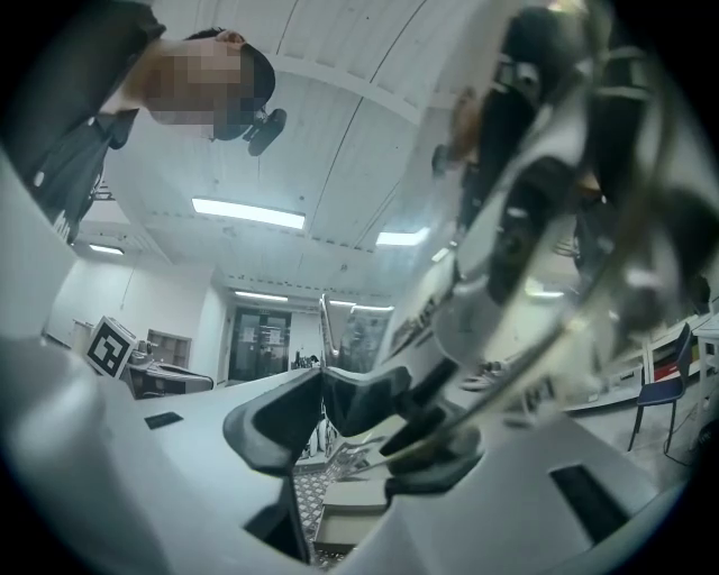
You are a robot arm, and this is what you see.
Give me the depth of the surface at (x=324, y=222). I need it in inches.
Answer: Estimated at 87.8 in.
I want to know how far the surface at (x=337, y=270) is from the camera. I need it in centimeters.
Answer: Somewhere near 346.9 cm.
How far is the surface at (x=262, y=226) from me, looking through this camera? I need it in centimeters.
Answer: Its depth is about 216.6 cm.
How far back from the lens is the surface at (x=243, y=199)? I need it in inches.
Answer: Around 66.9 in.
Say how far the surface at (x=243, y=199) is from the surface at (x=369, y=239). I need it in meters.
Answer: approx 1.850 m
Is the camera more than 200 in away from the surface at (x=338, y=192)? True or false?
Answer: False
